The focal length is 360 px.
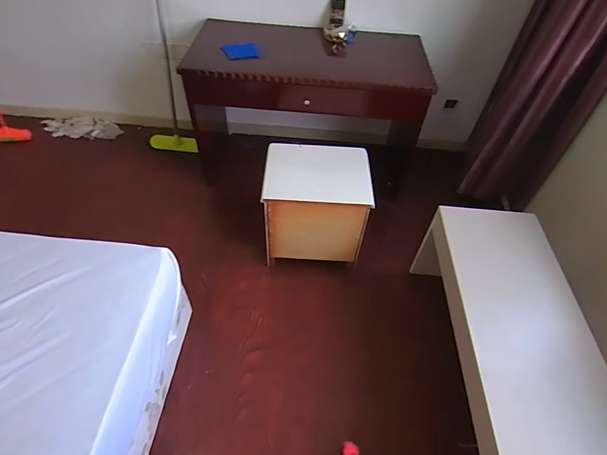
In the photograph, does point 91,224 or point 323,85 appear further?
point 91,224

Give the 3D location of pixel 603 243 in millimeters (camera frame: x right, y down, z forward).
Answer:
(1218, 64, 1479)

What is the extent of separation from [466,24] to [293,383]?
7.005ft

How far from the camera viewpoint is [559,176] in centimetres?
177.5

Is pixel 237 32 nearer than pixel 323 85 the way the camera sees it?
No

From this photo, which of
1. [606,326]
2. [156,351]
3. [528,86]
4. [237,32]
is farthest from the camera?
[237,32]

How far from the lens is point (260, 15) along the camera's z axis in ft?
7.241

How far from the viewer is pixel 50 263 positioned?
1316 mm

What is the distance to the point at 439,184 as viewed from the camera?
7.077ft

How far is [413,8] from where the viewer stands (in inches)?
80.04

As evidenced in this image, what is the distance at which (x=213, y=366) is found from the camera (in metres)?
1.529

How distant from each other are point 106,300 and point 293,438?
0.849m

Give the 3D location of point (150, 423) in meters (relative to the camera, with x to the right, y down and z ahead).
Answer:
(-0.545, 0.700, 1.302)

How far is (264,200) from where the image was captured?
1543 millimetres

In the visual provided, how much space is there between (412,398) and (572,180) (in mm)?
1207

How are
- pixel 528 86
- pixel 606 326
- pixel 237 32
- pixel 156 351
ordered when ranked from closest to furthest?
pixel 156 351, pixel 606 326, pixel 528 86, pixel 237 32

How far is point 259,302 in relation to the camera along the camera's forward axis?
1767mm

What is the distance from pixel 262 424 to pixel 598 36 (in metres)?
2.060

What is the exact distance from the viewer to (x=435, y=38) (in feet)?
7.042

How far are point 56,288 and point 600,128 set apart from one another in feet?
7.057

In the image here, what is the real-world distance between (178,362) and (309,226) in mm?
824

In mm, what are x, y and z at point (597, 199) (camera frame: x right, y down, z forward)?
(1206, -116, 1496)

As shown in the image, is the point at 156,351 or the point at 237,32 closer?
the point at 156,351
